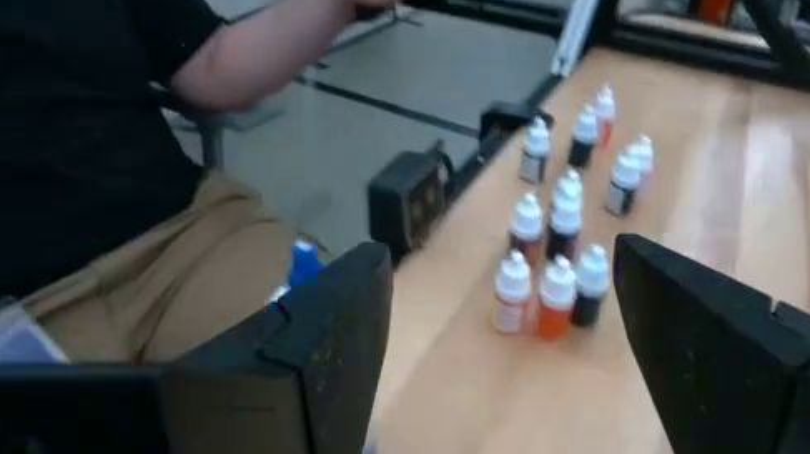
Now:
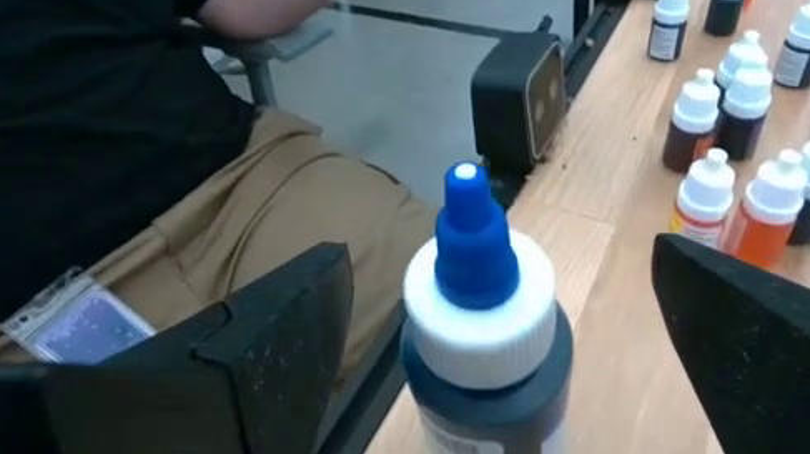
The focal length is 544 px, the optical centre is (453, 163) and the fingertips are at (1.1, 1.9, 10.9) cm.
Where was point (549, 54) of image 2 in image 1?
[431, 171]
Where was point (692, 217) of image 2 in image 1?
[504, 299]
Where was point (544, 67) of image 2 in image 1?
[425, 180]
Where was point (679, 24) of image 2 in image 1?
[540, 156]
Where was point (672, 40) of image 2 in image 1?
[535, 168]
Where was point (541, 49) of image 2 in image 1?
[425, 166]
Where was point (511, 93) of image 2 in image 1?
[395, 197]
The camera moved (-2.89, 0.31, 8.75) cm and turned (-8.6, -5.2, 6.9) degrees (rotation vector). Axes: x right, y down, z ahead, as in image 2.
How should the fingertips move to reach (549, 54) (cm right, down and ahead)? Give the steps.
Same point in image 1: (431, 171)
Lens distortion: small
Without the rotation = (431, 171) rotated by (8.6, 5.2, -6.9) degrees = (477, 89)
Shift in x = 477 - 549 = -72 px
Pixels from centre = 477 - 453 = 24 px
Depth = (focal length * move right - pixels from centre * move ahead) / shift = (544 * (-2.89) - 24 * 8.75) / (-72) = (-1572.16 - 210) / (-72) = -1782.16 / (-72) = 24.8 cm
Right of the camera = (x - centre x) * depth / focal length = (549 - 453) * 24.8 / 544 = 4.4 cm
Down from the camera = (y - centre y) * depth / focal length = (54 - 163) * 24.8 / 544 = -5.0 cm
Offset = (right, down, depth) - fingertips = (4.4, -5.0, 24.8) - (1.1, 1.9, 10.9) = (3.3, -6.9, 13.9) cm
Between the fingers? no
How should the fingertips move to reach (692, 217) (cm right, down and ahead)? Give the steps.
Same point in image 1: (504, 299)
Lens distortion: small
Without the rotation = (504, 299) rotated by (8.6, 5.2, -6.9) degrees = (563, 206)
Shift in x = 563 - 692 = -129 px
Pixels from centre = 563 - 453 = 110 px
Depth = (focal length * move right - pixels from centre * move ahead) / shift = (544 * (-2.89) - 110 * 8.75) / (-129) = (-1572.16 - 962.5) / (-129) = -2534.66 / (-129) = 19.6 cm
Right of the camera = (x - centre x) * depth / focal length = (692 - 453) * 19.6 / 544 = 8.6 cm
Down from the camera = (y - centre y) * depth / focal length = (217 - 163) * 19.6 / 544 = 1.9 cm
Offset = (right, down, depth) - fingertips = (8.6, 1.9, 19.6) - (1.1, 1.9, 10.9) = (7.5, 0.0, 8.7) cm
Between the fingers? no
